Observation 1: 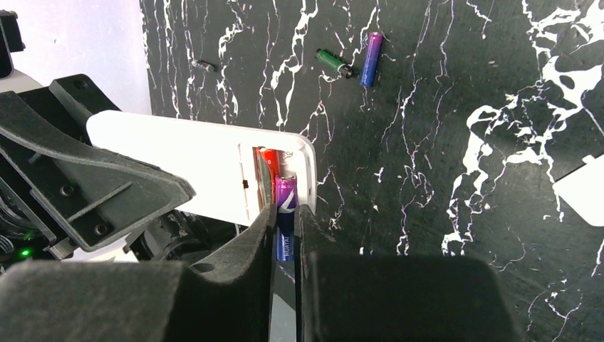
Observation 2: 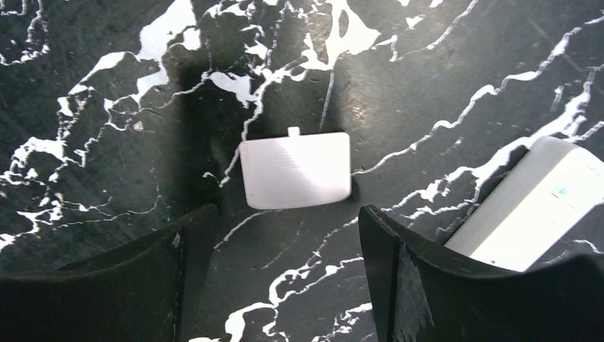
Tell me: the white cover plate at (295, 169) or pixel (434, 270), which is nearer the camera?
pixel (434, 270)
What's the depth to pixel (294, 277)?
0.177 m
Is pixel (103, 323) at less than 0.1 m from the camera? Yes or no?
yes
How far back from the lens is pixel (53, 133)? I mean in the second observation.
0.128 m
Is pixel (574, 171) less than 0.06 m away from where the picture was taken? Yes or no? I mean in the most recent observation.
no
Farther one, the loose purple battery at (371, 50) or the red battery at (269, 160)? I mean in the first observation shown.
the loose purple battery
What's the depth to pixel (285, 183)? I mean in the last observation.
0.146 m
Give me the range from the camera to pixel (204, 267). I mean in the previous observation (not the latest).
0.071 m
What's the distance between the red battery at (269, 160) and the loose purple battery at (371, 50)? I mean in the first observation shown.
0.161 m
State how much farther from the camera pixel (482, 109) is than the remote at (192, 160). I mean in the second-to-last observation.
0.059 m
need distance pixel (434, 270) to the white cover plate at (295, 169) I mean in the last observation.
0.086 m
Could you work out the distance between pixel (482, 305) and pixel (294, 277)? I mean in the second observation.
0.134 m
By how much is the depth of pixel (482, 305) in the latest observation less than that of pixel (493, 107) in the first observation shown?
0.158 m
